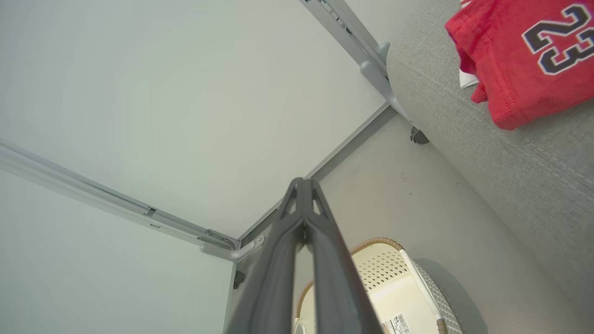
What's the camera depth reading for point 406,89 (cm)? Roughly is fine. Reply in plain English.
The camera is 38 cm from point 406,89.
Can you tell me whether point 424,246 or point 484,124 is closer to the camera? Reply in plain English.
That's point 484,124.
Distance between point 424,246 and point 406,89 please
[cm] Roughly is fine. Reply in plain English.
Best guess: 38 cm.
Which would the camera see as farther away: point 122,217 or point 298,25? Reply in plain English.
Point 122,217, it's more distant.
